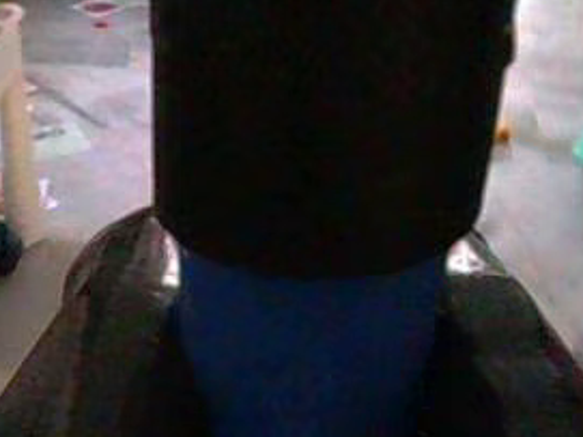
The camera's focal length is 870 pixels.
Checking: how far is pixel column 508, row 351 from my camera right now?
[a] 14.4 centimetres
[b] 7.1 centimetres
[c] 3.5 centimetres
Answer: b
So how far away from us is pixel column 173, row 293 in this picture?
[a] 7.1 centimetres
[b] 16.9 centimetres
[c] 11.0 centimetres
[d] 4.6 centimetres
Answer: a
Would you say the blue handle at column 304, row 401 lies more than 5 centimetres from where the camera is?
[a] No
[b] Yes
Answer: b
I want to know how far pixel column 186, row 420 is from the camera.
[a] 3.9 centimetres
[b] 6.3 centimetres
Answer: b
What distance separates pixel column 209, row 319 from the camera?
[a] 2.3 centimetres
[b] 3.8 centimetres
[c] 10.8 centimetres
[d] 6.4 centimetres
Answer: d
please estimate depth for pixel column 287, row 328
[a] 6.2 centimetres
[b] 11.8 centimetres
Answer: a
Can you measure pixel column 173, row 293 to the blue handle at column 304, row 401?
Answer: 1.4 centimetres
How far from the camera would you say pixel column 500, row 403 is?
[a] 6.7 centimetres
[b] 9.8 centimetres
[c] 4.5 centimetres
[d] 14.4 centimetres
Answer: a
